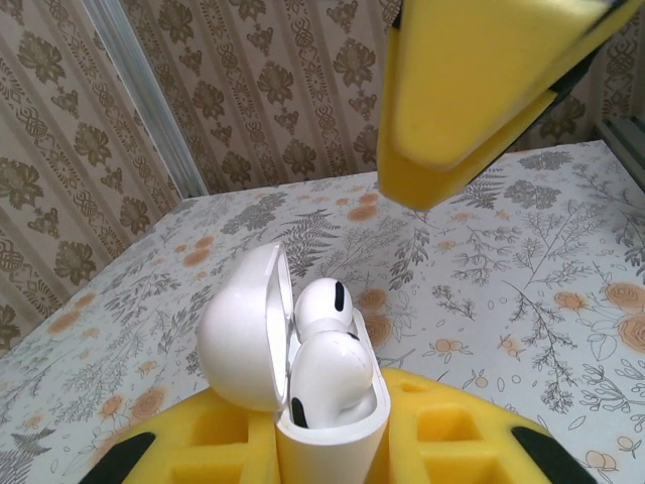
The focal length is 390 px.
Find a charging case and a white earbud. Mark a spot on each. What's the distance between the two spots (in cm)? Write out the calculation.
Charging case: at (247, 340), depth ~ 6.0 cm
White earbud: at (333, 372), depth ~ 6.7 cm
Offset across the image ~ 1.5 cm
Depth offset = 6.7 - 6.0 = 0.7 cm
Straight-line distance = sqrt(offset across the image**2 + depth offset**2) = sqrt(1.5**2 + 0.7**2) = 1.7 cm
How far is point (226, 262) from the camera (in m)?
0.515
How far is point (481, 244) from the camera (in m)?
0.401
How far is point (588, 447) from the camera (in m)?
0.220
